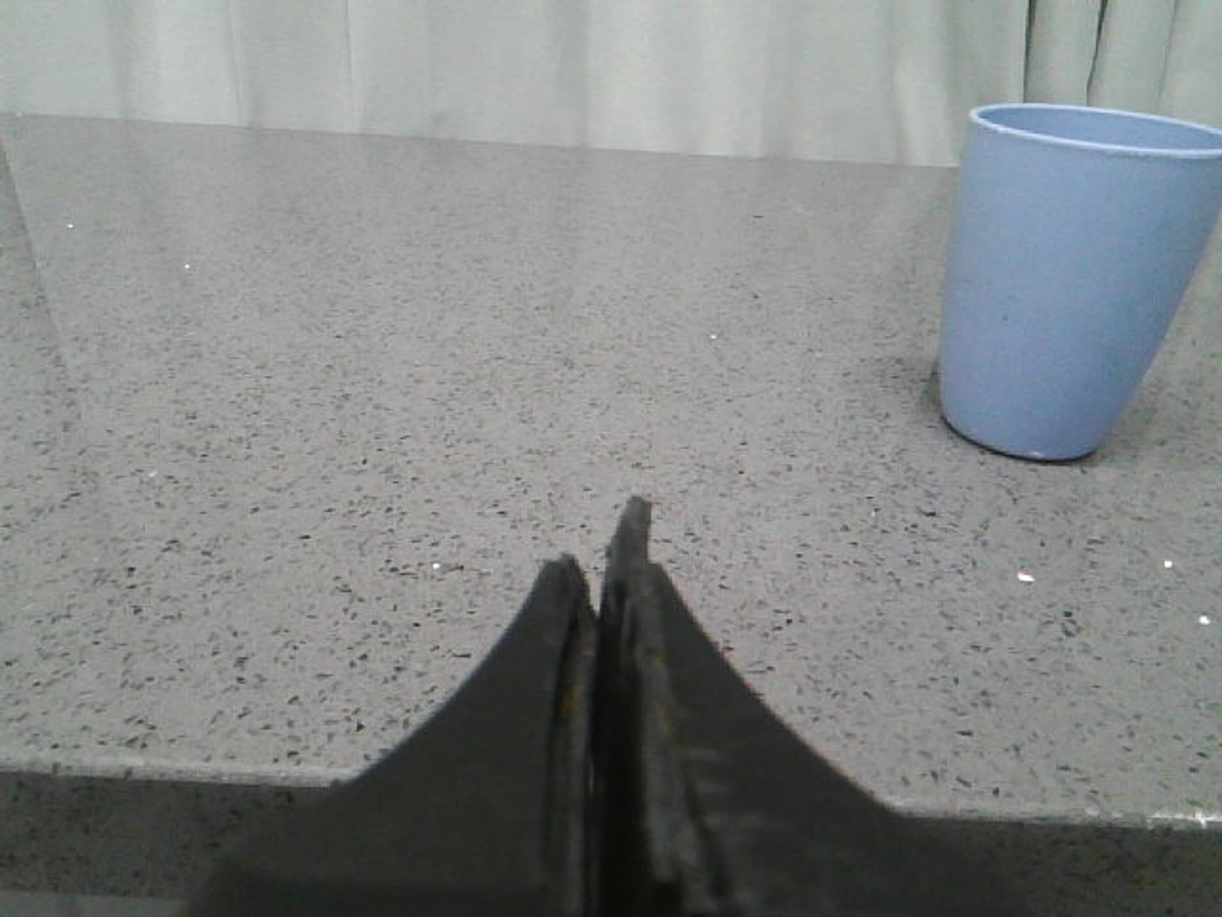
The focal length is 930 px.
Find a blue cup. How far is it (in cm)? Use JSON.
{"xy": [1066, 279], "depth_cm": 28.3}
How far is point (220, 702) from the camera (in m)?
0.204
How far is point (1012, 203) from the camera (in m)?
0.283
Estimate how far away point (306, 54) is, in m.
0.730
